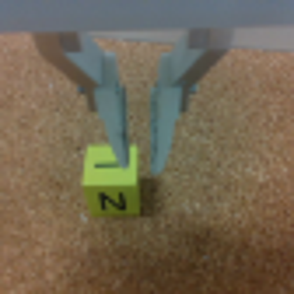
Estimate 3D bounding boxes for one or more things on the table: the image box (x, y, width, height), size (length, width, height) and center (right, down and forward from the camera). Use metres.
- yellow cube: [80, 144, 60, 73], [0.069, 0.035, 0.039], [-0.024, 0.010, 0.259] m

